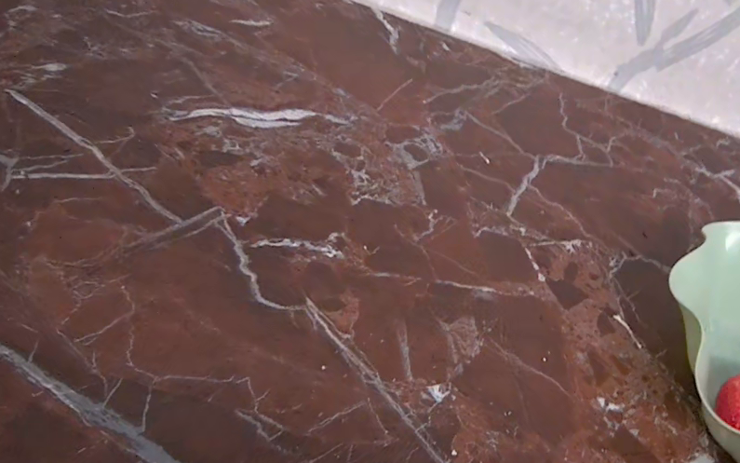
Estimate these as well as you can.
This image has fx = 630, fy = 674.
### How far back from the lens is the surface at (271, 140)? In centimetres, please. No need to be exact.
46 cm.

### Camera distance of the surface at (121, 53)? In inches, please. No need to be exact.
19 in.

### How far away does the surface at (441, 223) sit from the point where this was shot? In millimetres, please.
450 mm.

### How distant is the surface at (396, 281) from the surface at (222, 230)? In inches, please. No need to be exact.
4 in.

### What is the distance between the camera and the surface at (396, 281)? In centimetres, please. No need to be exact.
41 cm.

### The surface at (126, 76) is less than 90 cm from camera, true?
Yep.

